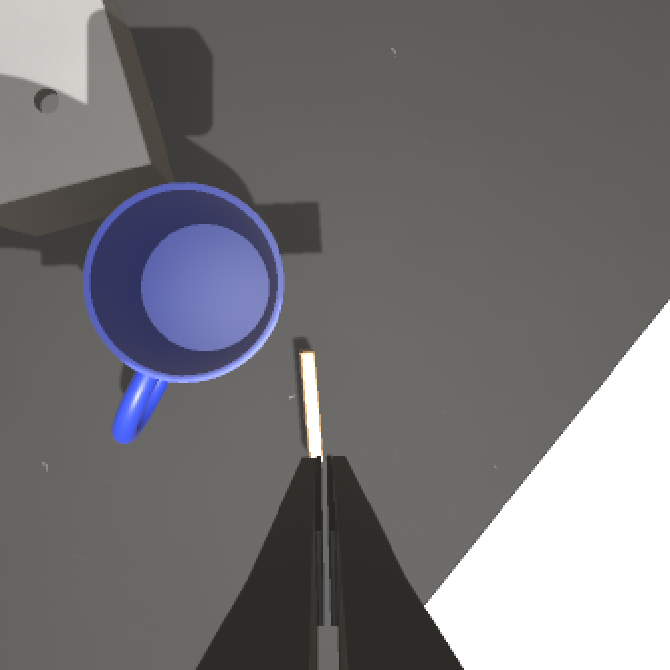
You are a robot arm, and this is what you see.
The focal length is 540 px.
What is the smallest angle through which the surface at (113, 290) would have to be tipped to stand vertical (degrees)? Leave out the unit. 3
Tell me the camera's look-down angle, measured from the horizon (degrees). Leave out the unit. 83
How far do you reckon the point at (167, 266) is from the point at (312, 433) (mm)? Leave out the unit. 110
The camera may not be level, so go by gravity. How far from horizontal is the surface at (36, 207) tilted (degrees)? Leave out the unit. 90
